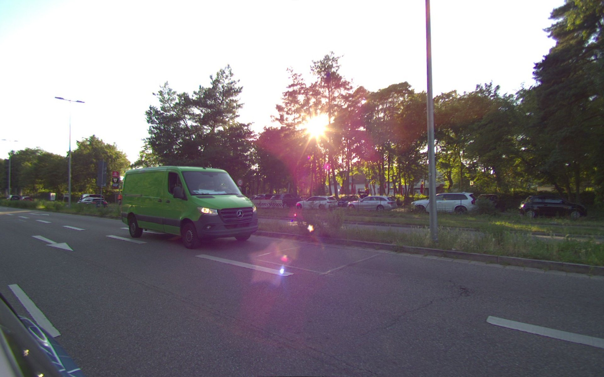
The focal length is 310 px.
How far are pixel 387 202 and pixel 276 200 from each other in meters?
11.9

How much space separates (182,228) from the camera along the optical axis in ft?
28.1

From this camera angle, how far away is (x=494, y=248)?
6.62 metres

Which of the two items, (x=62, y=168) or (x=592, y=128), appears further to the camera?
(x=62, y=168)

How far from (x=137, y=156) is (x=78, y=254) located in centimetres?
4189

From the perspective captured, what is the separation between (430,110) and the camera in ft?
26.1

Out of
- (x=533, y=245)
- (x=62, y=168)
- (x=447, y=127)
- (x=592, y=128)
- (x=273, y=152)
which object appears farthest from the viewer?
(x=62, y=168)

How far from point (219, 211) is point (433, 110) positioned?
627 centimetres

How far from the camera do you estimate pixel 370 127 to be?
1506 inches

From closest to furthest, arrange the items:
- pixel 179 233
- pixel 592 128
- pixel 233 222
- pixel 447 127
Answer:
1. pixel 179 233
2. pixel 233 222
3. pixel 592 128
4. pixel 447 127

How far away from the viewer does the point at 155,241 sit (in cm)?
992

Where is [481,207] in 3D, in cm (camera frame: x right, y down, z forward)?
(1295, 136, 2206)

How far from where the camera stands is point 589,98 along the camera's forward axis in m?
20.2

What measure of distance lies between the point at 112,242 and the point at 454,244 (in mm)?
9906

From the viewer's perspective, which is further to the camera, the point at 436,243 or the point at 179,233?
the point at 179,233

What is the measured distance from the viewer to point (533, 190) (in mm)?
32112

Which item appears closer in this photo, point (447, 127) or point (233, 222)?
point (233, 222)

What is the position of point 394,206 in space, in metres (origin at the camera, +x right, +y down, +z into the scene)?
(7.87, 1.52, 25.42)

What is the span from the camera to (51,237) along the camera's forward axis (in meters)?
11.2

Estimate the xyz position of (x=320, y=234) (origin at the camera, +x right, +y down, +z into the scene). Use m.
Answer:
(0.70, 1.39, 9.52)

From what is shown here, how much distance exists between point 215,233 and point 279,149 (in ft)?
139

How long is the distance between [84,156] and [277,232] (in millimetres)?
68474

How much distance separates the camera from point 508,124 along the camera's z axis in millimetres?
29752
